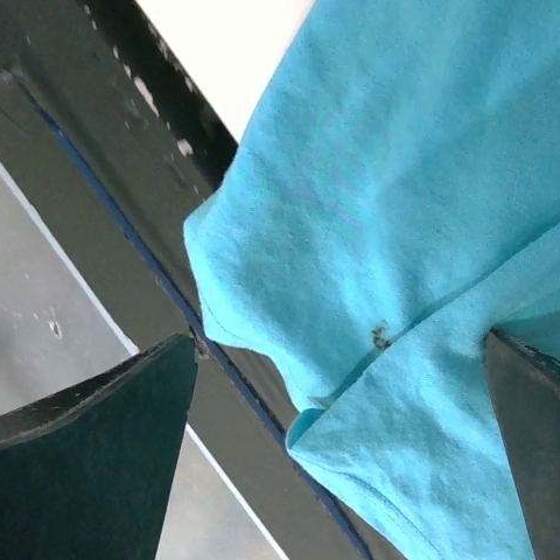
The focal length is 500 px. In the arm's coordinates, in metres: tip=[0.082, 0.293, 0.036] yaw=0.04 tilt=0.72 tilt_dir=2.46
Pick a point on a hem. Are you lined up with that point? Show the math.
Hem: at (404, 350)
Where the gripper would land, going straight down: (369, 317)
Offset right in the image ≈ 0.015 m
Offset up in the image ≈ -0.007 m
Image right, in the arm's axes = (cos(yaw), sin(yaw)) = (cos(0.04), sin(0.04)) = (0.999, 0.040)
Image up, in the arm's axes = (-sin(yaw), cos(yaw)) = (-0.040, 0.999)
Move = offset right × image right + offset up × image up = 0.015 × (0.999, 0.040) + (-0.007) × (-0.040, 0.999) = (0.015, -0.006) m
Goal = tip + move = (0.082, 0.293) + (0.015, -0.006) = (0.097, 0.287) m
Distance to move = √(0.015² + (-0.006)²) = 0.016 m
Lined up (within 0.02 m)? 0.016 < 0.02, so yes
